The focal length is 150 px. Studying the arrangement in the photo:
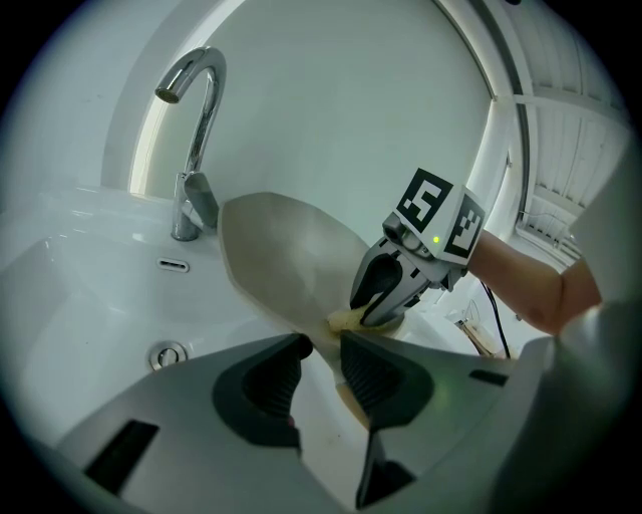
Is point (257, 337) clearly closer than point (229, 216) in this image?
No

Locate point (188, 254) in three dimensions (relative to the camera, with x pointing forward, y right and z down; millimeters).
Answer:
(211, -226, -4)

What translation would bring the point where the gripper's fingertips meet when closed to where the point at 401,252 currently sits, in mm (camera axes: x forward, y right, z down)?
(61, 91, -59)

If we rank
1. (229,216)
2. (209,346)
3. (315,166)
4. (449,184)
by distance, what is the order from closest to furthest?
(449,184)
(229,216)
(209,346)
(315,166)

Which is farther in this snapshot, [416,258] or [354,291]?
[354,291]

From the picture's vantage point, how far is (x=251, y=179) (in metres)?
0.376

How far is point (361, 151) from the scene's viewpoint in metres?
0.441

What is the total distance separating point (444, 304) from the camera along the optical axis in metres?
1.252

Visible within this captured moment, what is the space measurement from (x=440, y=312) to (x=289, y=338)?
1.824m

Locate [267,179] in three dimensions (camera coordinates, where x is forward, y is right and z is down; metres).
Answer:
(0.392, -0.152, -0.223)

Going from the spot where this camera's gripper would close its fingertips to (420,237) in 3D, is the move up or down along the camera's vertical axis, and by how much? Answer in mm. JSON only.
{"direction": "up", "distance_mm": 71}

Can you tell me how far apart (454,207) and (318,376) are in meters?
0.296

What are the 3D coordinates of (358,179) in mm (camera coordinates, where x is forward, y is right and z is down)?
(487, 134, -273)

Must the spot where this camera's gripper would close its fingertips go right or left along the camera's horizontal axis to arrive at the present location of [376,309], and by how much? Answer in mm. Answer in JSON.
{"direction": "right", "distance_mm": 61}

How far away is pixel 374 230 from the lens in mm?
611

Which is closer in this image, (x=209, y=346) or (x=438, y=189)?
(x=438, y=189)

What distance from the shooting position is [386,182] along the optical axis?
20.80 inches

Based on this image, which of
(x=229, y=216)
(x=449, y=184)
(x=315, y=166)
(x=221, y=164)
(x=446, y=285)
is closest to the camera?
(x=449, y=184)

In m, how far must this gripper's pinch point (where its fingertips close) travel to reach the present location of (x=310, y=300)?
0.142

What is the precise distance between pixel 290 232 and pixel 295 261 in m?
0.067

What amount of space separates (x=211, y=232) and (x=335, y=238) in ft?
0.834

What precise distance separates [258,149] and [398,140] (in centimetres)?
50.7

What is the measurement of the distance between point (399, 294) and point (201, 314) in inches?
12.06

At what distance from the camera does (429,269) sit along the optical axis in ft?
0.436

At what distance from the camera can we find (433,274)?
0.421ft

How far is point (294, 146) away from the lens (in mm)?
372

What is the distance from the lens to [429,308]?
1.144 metres
